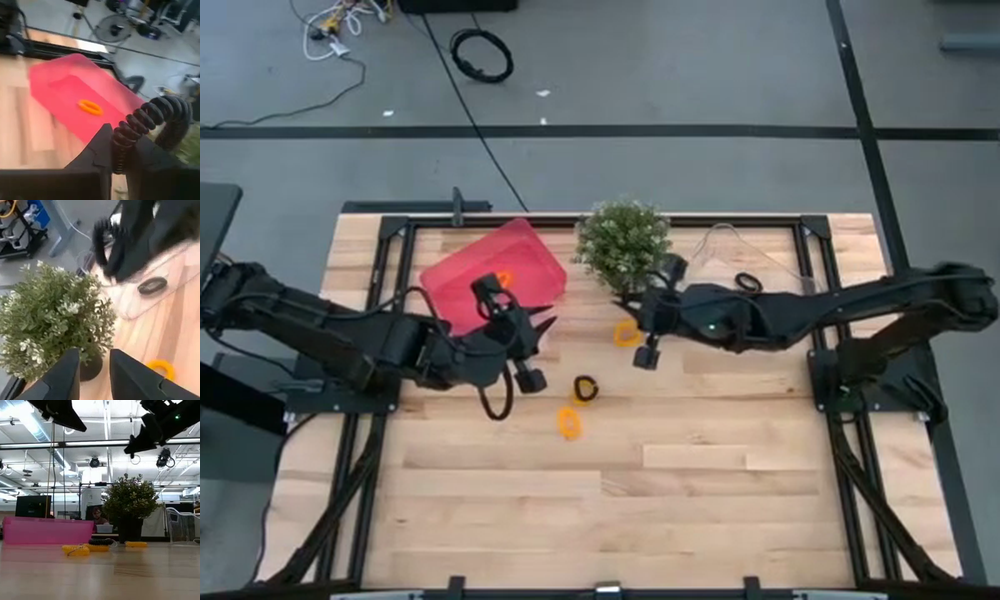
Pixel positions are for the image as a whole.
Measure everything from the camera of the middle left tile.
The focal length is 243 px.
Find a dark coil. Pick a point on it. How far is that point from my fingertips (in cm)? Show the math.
Where the fingertips would meet: at (95, 361), depth ~ 11.0 cm
Dark coil: at (152, 286), depth ~ 51.3 cm
Forward = object depth - fingertip depth = 51.3 - 11.0 = 40.3 cm
Right of the fingertips ~ 15.8 cm
Down from the fingertips ~ -8.8 cm
Total distance = sqrt(forward**2 + right**2 + down**2) = sqrt(40.3**2 + 15.8**2 + (-8.8)**2) = 44.2 cm
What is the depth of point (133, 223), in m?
0.20
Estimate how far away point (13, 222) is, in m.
3.05
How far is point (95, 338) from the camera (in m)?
0.34
